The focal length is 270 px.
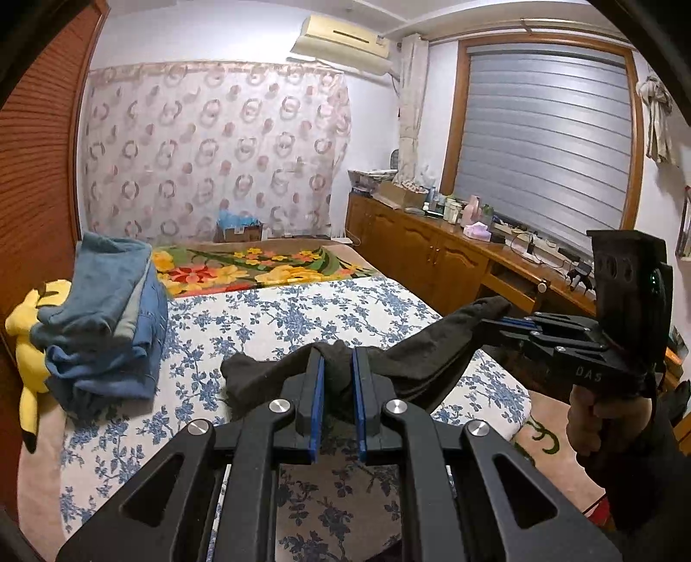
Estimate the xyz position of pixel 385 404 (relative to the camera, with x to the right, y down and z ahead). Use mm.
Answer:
(14, 34, 75)

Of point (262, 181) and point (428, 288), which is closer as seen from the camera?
point (428, 288)

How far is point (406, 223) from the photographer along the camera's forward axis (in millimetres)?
1732

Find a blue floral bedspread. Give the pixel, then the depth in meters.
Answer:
[281,316], 0.443 meters

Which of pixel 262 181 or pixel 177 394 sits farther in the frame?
pixel 262 181

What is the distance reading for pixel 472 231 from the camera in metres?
1.406

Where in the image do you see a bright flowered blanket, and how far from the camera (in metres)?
(259, 268), 1.181 metres

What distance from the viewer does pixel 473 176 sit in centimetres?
165.0

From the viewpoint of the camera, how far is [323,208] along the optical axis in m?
2.176

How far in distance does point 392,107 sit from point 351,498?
2642mm

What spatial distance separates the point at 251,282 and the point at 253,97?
149.4 cm

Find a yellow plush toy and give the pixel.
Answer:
[26, 337]

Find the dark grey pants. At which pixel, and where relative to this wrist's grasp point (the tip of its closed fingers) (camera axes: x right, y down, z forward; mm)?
[415, 363], offset (43, 6, 13)

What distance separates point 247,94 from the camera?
148.9 centimetres

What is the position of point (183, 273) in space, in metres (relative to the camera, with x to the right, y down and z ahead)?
(-0.667, -0.075, 1.011)

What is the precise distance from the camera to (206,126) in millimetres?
1485

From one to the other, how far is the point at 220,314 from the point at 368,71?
233.6 cm

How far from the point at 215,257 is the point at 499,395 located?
1.251 meters

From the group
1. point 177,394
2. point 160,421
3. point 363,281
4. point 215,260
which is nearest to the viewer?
point 160,421

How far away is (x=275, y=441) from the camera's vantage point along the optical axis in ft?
0.209

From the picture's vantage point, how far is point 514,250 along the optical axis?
1.375m

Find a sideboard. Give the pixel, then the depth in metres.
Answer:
(454, 260), 1.430 metres
